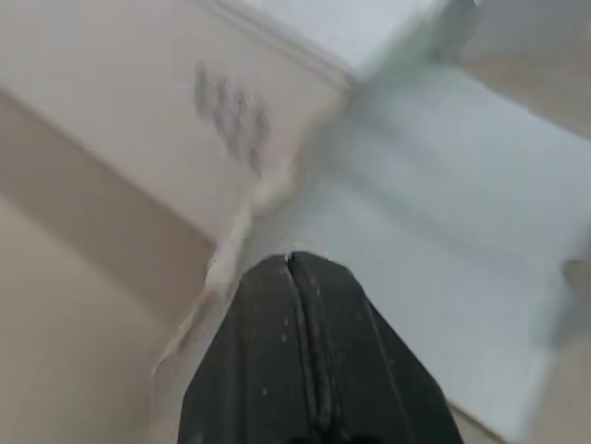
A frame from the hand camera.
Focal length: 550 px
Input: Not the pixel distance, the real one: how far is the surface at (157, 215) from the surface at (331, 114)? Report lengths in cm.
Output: ~8.1 centimetres.
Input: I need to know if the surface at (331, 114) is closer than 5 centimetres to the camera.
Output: No.
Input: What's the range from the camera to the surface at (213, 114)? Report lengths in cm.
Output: ~14.3 centimetres.
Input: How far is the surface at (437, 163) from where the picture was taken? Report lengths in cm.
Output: ~22.4 centimetres.
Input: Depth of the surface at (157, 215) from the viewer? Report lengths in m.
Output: ~0.181 metres.
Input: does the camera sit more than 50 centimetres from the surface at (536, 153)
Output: No.
